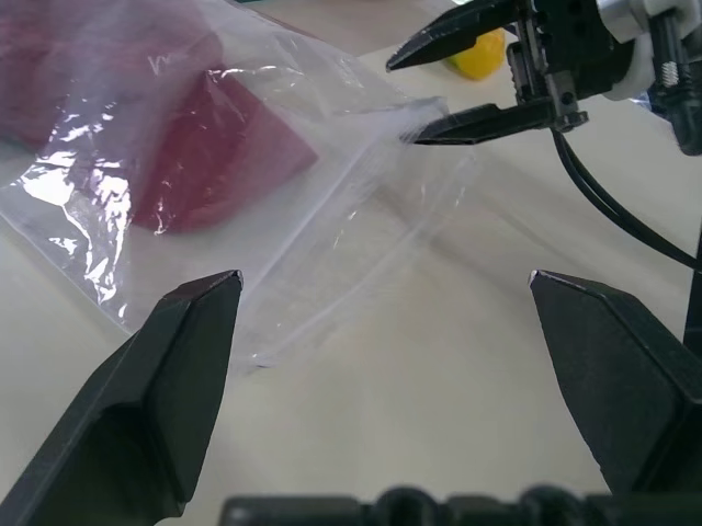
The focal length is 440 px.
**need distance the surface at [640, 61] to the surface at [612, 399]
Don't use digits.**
One hundred ninety-six millimetres

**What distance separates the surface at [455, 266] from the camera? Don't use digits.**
Two hundred seventy-seven millimetres

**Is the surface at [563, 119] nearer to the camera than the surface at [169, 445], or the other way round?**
The surface at [169, 445]

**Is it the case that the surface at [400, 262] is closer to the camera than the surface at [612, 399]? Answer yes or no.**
No

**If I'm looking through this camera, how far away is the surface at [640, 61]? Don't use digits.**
One hundred ninety-nine millimetres

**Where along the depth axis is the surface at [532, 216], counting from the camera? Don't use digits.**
Three hundred thirty-two millimetres

